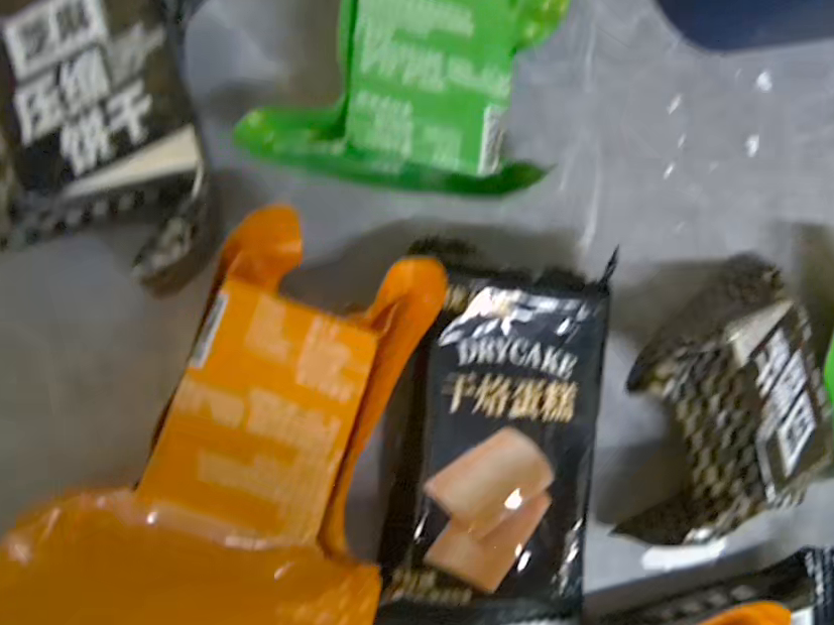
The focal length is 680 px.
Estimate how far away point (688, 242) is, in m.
0.18
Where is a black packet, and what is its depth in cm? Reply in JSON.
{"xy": [732, 368], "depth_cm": 15.5}
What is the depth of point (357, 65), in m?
0.14
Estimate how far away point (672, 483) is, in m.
0.18
